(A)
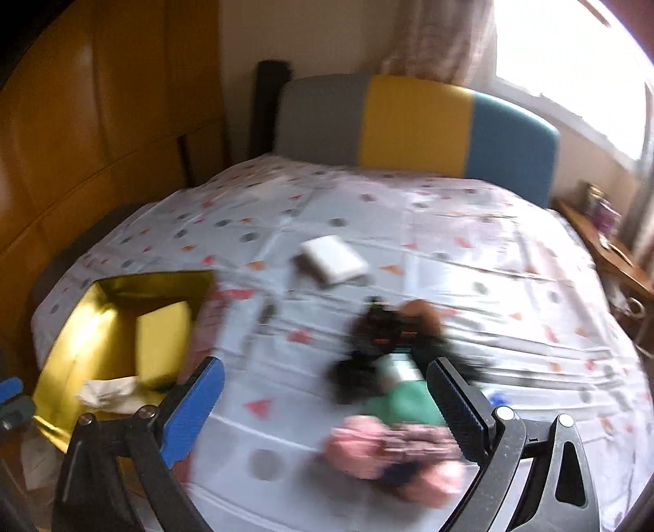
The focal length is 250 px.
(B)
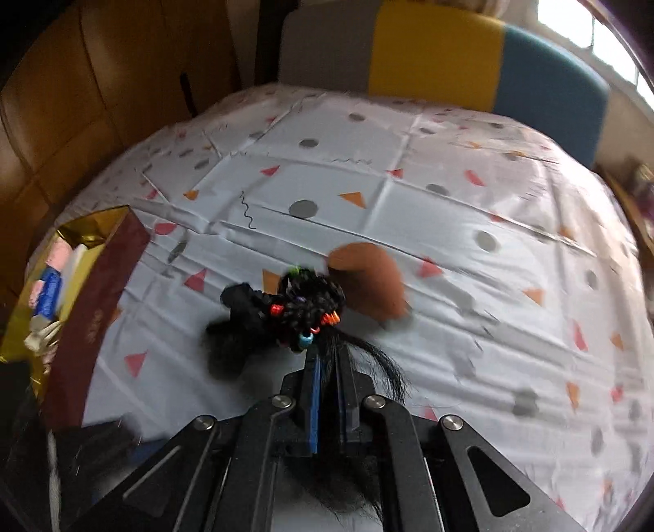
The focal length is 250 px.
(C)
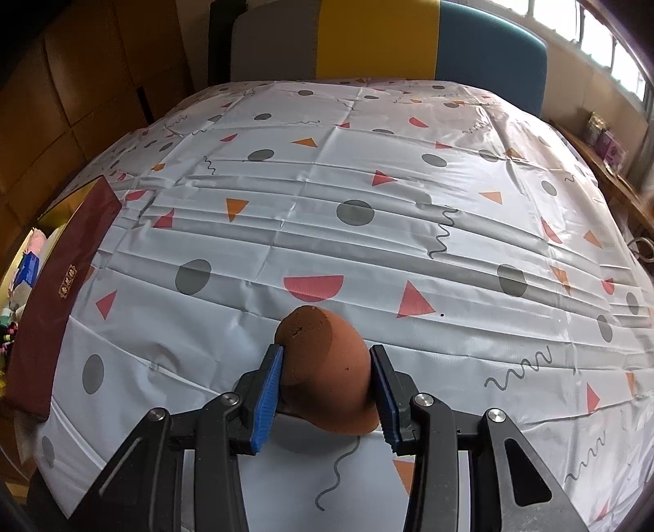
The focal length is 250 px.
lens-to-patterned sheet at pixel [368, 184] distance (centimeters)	21.9
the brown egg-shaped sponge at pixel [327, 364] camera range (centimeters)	9.6
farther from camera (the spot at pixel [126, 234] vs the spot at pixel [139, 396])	spot at pixel [126, 234]
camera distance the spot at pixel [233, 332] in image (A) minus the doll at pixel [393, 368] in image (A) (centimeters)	6.5
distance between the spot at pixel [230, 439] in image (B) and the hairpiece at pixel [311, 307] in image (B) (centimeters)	8.1
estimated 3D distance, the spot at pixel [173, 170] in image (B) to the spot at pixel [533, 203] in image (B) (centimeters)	56.9
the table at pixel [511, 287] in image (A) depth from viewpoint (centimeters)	35.9
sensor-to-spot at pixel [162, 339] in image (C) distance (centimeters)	13.9
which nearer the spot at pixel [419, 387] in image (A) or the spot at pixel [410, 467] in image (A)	spot at pixel [410, 467] in image (A)
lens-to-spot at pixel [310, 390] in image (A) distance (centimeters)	24.8
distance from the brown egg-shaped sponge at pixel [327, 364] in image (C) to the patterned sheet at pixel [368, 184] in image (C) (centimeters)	18.0
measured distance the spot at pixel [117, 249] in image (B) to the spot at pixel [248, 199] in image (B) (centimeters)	16.4
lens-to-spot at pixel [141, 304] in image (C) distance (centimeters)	15.3
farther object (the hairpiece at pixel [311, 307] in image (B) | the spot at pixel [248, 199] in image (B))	spot at pixel [248, 199] in image (B)
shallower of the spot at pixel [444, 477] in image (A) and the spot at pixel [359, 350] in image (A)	spot at pixel [444, 477] in image (A)
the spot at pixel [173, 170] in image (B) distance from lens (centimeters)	34.5
